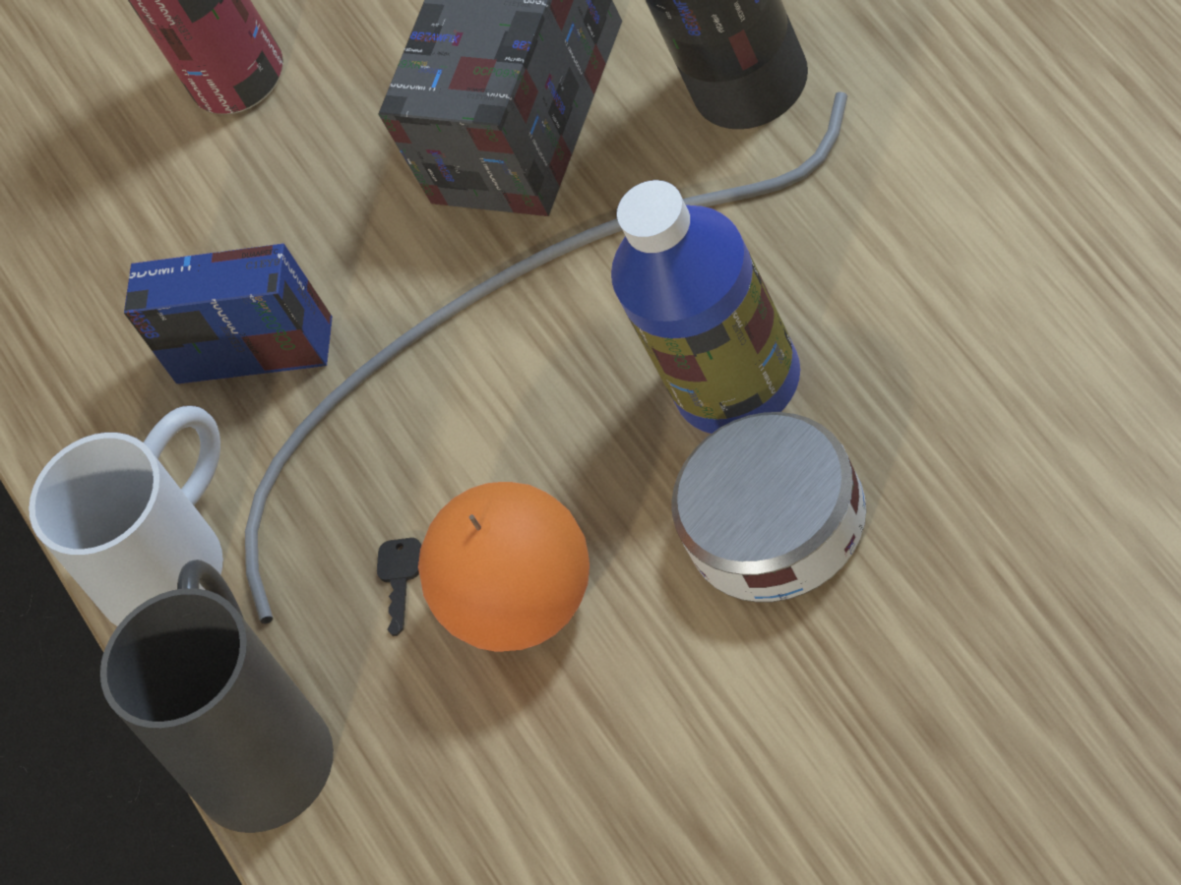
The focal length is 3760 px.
### Give an estimate of the distance between the key at pixel column 398, row 575 and the point at column 452, row 198. A rough figure will do.
Around 0.2 metres, point to point.

### From the camera, how far is the bottle at pixel column 701, row 309? A rough figure will do.
Looks like 1.7 metres.

### What's the z-distance of the can at pixel column 769, row 506 from the camera? A rough figure will do.
I'd say 1.7 metres.

